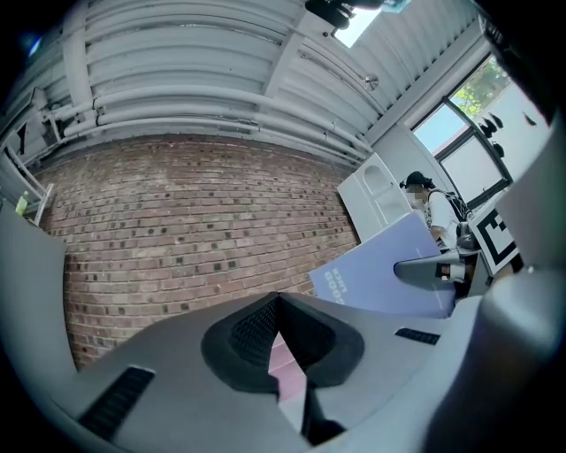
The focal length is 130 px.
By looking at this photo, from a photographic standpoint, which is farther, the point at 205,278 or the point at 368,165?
the point at 368,165

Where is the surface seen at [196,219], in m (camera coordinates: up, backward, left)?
(0.040, -0.701, 0.498)

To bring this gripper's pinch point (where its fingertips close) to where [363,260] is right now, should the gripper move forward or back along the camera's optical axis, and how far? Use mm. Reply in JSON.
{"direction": "forward", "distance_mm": 111}

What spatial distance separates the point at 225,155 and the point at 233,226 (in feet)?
2.140

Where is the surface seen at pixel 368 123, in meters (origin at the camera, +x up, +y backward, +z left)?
(1.733, -1.667, -1.441)

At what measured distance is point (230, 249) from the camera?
72.5cm

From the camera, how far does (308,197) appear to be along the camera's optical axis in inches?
47.15

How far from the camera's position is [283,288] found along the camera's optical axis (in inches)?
30.03

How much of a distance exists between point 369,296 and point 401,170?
7.834 ft

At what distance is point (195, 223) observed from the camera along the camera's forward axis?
68.7 centimetres

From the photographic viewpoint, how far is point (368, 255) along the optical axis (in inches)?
8.44

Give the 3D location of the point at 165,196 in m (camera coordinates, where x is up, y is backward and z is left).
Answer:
(0.184, -0.656, 0.713)

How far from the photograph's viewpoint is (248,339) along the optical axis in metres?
0.065

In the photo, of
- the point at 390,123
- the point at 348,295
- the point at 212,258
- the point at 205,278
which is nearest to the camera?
the point at 348,295

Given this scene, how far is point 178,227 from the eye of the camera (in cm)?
63.4

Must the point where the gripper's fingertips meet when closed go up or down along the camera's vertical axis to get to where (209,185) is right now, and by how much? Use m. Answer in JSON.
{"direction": "up", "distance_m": 0.335}

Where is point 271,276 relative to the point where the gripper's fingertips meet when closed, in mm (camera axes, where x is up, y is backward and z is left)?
(-242, -652, 74)

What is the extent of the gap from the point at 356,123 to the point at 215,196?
233.6 cm

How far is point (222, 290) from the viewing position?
0.618m

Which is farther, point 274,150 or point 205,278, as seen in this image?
point 274,150

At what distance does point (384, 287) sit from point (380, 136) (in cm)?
268.7

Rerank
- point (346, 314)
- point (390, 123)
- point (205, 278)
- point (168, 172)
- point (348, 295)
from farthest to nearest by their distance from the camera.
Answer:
point (390, 123)
point (168, 172)
point (205, 278)
point (348, 295)
point (346, 314)

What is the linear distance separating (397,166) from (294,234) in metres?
2.083

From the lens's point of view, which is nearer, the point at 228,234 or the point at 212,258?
the point at 212,258

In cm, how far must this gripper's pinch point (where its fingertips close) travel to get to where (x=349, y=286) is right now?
18.3

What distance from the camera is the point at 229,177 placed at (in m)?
0.916

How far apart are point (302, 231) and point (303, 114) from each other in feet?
3.740
